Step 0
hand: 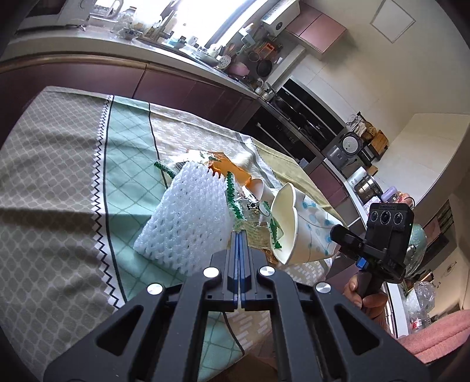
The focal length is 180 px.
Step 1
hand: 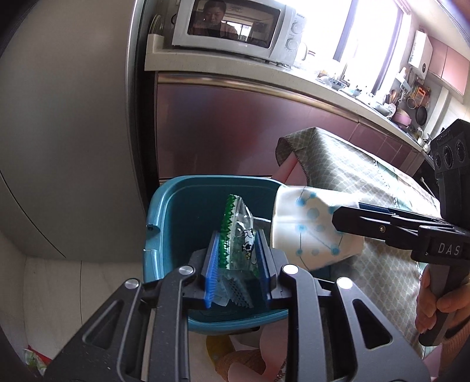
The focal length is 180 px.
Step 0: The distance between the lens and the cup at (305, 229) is 157 millimetres.
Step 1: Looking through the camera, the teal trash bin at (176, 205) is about 231 millimetres away.
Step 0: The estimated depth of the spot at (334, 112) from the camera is 1815 millimetres.
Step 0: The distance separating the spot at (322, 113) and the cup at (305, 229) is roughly 2142 millimetres.
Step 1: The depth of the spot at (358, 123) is 576 millimetres.
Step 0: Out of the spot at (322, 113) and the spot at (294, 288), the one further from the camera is the spot at (322, 113).
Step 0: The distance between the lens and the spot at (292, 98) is 1894 millimetres.
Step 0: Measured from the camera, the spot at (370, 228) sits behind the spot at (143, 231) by 89 millimetres.
